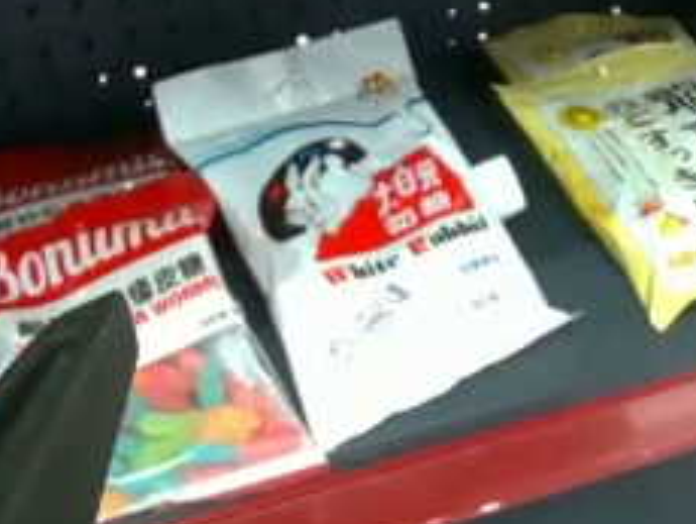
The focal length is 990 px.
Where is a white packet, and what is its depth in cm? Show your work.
Position in the image: (307, 128)
Edges: (249, 264), (460, 158)
Span in the image = √((460 − 249)² + (264 − 158)²) = 236 px
Physical span ≈ 12.1 cm
Depth = focal length × physical span ÷ span in the image = 990 × 12.1 ÷ 236 = 50.8 cm
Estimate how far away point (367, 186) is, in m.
0.496
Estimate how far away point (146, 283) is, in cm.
44.6
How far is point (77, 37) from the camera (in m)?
0.555
